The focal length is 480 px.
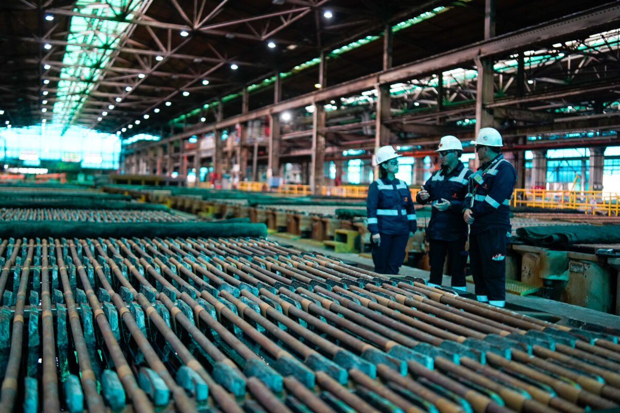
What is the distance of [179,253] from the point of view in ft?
12.7

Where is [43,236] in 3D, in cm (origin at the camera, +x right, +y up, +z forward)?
(-254, -28, 461)

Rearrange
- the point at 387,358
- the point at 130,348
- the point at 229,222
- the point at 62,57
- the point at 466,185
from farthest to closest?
the point at 62,57, the point at 229,222, the point at 466,185, the point at 130,348, the point at 387,358

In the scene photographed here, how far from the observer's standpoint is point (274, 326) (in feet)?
6.28

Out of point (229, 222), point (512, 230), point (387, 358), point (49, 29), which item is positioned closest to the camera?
point (387, 358)

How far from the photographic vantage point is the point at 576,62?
19094mm

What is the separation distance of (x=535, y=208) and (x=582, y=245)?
738 cm

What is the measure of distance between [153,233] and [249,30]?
17714 millimetres

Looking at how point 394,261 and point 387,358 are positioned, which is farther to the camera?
point 394,261

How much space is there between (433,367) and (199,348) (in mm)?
928

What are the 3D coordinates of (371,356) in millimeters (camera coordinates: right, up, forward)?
(207, -503, 1621)

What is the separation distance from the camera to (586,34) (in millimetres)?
11680

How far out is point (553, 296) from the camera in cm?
483

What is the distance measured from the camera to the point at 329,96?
21.0 m

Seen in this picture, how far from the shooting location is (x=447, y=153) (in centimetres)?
464

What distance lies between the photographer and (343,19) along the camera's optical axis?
18859mm

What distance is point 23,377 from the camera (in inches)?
70.1

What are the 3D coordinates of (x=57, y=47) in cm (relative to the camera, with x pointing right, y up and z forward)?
(-1232, 776, 2356)

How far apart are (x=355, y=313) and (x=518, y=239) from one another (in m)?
3.66

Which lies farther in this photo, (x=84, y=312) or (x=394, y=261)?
(x=394, y=261)

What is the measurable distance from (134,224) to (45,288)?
2430 millimetres

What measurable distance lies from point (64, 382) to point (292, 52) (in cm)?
2296

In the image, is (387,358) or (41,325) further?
(41,325)
